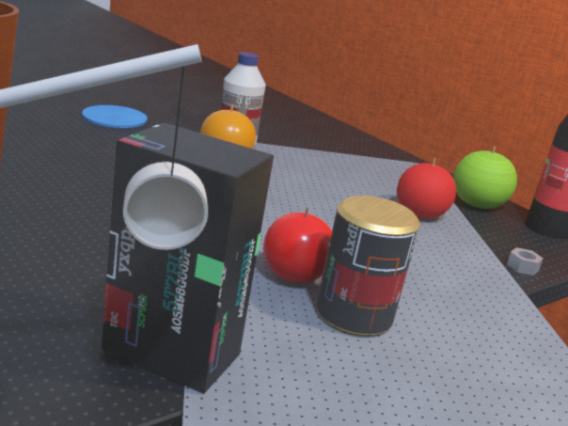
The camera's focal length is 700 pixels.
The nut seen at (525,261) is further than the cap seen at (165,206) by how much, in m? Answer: 0.371
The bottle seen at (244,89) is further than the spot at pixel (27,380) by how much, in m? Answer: 0.522
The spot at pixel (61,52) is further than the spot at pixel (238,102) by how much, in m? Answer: 0.397
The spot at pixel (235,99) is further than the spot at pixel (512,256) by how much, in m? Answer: 0.209
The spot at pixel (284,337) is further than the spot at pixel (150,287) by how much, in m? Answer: 0.103
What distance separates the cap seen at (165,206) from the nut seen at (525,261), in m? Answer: 0.515
